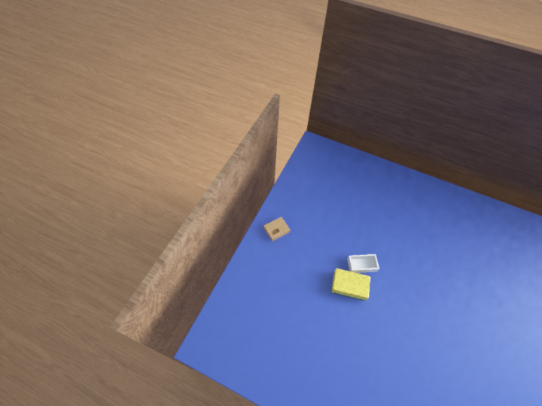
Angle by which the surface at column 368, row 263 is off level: 0 deg
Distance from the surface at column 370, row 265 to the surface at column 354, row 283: 4 inches
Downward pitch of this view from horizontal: 58 deg
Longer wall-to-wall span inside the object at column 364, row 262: 3 inches
